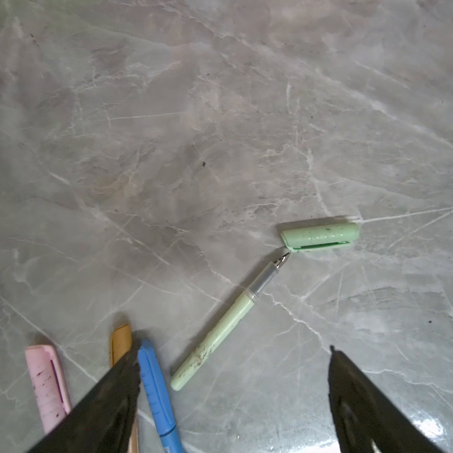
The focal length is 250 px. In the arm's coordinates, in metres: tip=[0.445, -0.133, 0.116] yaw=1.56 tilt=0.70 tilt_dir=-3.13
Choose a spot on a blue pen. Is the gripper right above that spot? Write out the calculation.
Blue pen: at (154, 388)
Spot straight below the gripper: (233, 329)
Gap right in the image ≈ -0.055 m
Gap up in the image ≈ -0.036 m
Image right, in the arm's axes = (cos(yaw), sin(yaw)) = (cos(1.56), sin(1.56)) = (0.011, 1.000)
Image up, in the arm's axes = (-sin(yaw), cos(yaw)) = (-1.000, 0.011)
Move = gap right × image right + gap up × image up = -0.055 × (0.011, 1.000) + (-0.036) × (-1.000, 0.011) = (0.035, -0.055) m
Goal = tip + move = (0.445, -0.133) + (0.035, -0.055) = (0.480, -0.188) m
Length of the move = √(0.035² + (-0.055)²) = 0.065 m
Lined up (within 0.02 m)? 0.065 ≥ 0.02, so no
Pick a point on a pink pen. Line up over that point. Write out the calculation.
Pink pen: at (49, 384)
Spot straight below the gripper: (233, 329)
Gap right in the image ≈ -0.131 m
Gap up in the image ≈ -0.033 m
Image right, in the arm's axes = (cos(yaw), sin(yaw)) = (cos(1.56), sin(1.56)) = (0.011, 1.000)
Image up, in the arm's axes = (-sin(yaw), cos(yaw)) = (-1.000, 0.011)
Move = gap right × image right + gap up × image up = -0.131 × (0.011, 1.000) + (-0.033) × (-1.000, 0.011) = (0.032, -0.131) m
Goal = tip + move = (0.445, -0.133) + (0.032, -0.131) = (0.477, -0.264) m
Length of the move = √(0.032² + (-0.131)²) = 0.135 m
Already lined up (within 0.02 m)? 0.135 ≥ 0.02, so no
